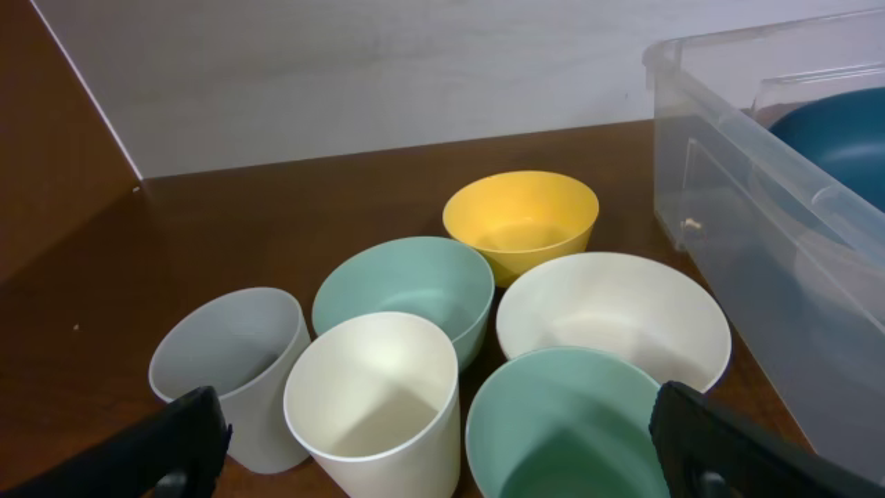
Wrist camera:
Prompt: Give me the position of the teal cup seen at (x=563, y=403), taking the gripper's closed fingertip point as the reference, in cm along the camera axes (x right, y up, z backward).
Response: (5.5, -3.5, -10.7)

